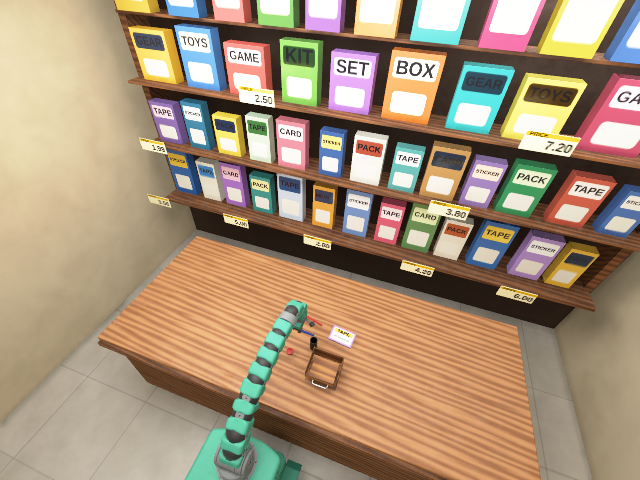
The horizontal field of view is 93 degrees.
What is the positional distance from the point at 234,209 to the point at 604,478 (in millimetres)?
3387

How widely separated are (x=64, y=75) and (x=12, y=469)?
273.7cm

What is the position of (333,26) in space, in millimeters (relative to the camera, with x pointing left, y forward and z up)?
(-73, 1653, 1158)

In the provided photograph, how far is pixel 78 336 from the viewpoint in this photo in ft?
8.95

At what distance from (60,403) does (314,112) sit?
9.650 feet

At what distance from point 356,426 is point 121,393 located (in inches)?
78.81

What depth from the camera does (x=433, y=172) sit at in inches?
77.64

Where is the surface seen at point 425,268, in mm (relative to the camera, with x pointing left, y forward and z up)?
(-737, 2131, -199)

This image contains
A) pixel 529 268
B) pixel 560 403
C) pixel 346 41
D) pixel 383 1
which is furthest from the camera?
pixel 560 403

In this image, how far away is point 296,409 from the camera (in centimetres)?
170.0

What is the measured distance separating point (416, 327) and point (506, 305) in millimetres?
1551

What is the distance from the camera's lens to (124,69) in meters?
2.52

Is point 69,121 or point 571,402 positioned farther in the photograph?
point 571,402

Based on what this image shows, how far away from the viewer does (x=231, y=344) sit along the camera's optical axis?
197.0cm

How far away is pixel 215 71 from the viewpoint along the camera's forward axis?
6.686 ft

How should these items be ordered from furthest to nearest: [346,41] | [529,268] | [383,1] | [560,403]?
[560,403]
[529,268]
[346,41]
[383,1]

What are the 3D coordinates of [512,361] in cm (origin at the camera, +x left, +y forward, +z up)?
(-123.5, 195.6, -78.0)

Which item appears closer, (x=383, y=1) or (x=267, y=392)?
(x=383, y=1)

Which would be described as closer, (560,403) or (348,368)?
(348,368)

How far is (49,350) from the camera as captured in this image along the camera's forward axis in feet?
8.22

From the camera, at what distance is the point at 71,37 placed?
210.2cm

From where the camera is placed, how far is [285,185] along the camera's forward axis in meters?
2.46

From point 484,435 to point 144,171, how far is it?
3380 millimetres
